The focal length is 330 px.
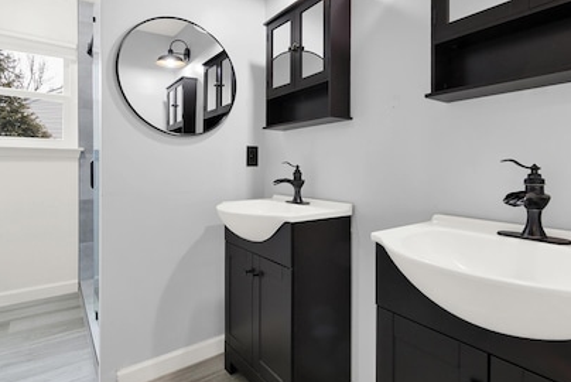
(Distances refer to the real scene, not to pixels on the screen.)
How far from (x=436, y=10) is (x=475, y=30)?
17 centimetres

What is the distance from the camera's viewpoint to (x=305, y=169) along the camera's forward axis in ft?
6.03

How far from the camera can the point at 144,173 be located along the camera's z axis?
5.93ft

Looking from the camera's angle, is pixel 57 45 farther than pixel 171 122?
Yes

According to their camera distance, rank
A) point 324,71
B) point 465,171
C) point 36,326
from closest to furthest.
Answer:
point 465,171, point 324,71, point 36,326

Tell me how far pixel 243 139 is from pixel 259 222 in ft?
2.85

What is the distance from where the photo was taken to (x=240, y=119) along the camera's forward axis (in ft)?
6.86

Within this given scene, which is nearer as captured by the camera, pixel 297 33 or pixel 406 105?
pixel 406 105

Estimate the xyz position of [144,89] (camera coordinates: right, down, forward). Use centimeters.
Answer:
(-73, -54, 179)

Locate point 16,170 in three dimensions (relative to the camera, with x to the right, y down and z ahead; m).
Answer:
(-2.14, -0.17, 2.79)

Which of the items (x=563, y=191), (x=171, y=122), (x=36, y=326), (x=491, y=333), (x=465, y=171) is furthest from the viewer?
(x=36, y=326)

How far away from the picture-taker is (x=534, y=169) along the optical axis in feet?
2.87

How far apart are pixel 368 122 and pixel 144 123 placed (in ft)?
3.81

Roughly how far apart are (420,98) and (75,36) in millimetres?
3067

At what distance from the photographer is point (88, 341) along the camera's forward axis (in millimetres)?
2277

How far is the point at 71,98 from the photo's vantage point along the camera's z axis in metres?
3.03

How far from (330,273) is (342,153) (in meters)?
0.57

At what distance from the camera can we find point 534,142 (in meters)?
0.96

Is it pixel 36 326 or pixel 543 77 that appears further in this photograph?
pixel 36 326

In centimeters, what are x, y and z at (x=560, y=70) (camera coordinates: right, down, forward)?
(71, -31, 80)

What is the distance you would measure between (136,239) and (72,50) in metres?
2.18

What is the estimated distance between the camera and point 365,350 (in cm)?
151

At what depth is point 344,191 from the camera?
161cm
